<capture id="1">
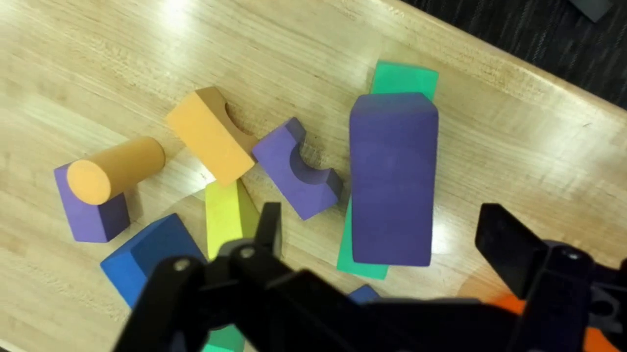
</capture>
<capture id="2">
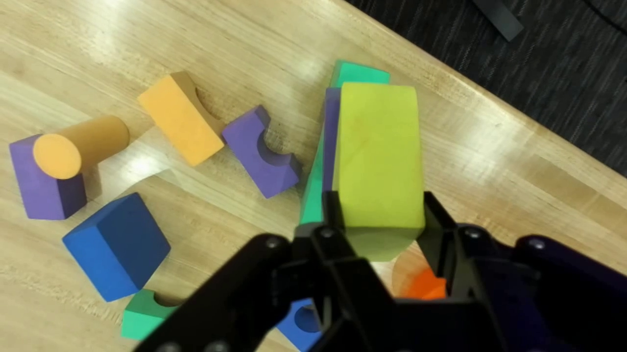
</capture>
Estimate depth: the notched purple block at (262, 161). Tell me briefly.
About 32.3 centimetres from the camera.
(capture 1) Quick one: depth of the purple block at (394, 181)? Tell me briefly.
Maybe 15.6 centimetres.
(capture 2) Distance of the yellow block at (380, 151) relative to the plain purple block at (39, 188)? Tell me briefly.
Roughly 33.9 centimetres in a straight line.
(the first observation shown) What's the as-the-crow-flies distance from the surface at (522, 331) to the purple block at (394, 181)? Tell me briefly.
I'd say 8.8 centimetres.
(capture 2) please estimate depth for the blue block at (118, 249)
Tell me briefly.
Its depth is about 32.3 centimetres.
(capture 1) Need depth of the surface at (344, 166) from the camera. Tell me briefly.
The camera is 32.0 centimetres from the surface at (344, 166).
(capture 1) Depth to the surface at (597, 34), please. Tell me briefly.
Maybe 108.8 centimetres.
